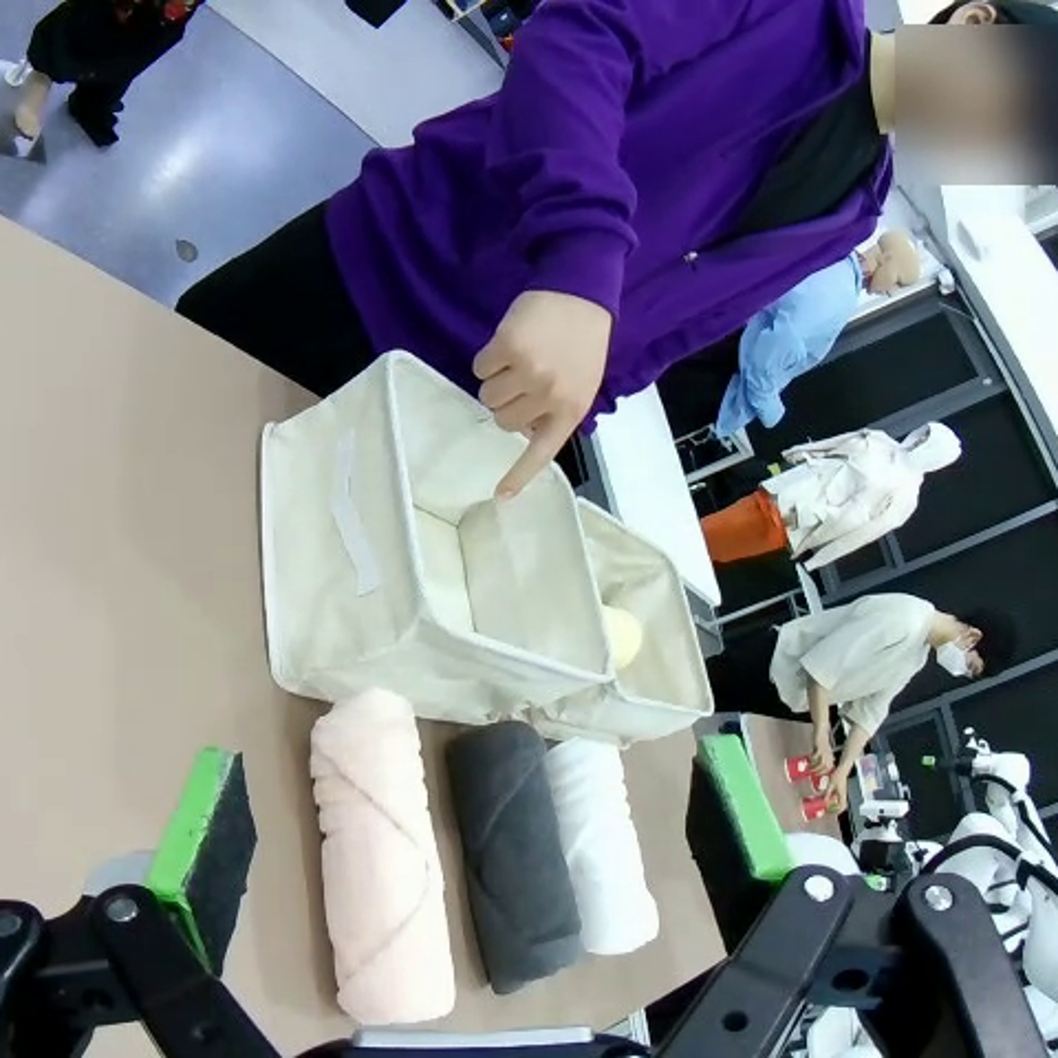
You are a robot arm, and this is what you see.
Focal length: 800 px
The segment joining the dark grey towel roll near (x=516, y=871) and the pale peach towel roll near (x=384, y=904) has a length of 16.6 centimetres.
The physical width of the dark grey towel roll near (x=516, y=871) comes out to 7.7 centimetres.
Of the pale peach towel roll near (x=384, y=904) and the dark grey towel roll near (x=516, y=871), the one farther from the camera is the dark grey towel roll.
